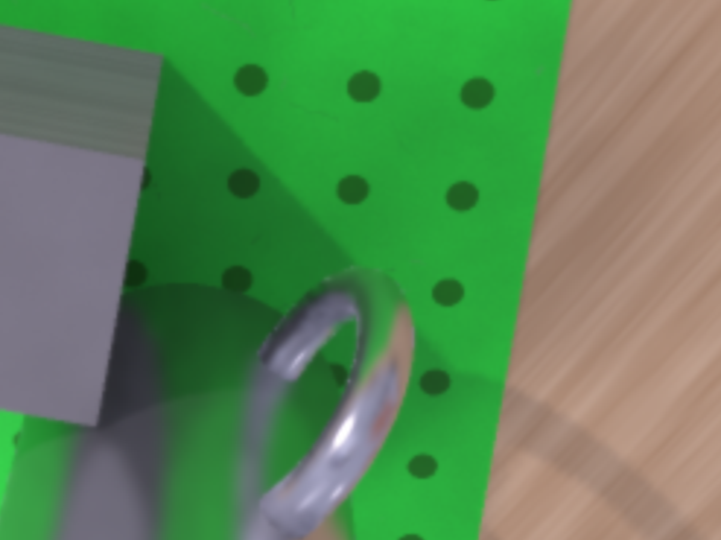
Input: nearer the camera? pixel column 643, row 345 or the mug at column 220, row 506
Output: The mug at column 220, row 506 is closer.
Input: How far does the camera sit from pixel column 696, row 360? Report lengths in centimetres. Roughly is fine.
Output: 33 centimetres or so.
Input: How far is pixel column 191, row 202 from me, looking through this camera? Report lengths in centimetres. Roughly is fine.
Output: It's roughly 30 centimetres from the lens.
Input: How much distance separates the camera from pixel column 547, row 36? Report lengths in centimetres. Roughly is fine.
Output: Depth: 29 centimetres.
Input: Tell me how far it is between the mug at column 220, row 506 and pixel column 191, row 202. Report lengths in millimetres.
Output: That's roughly 81 millimetres.
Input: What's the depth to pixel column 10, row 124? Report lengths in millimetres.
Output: About 235 millimetres from the camera.
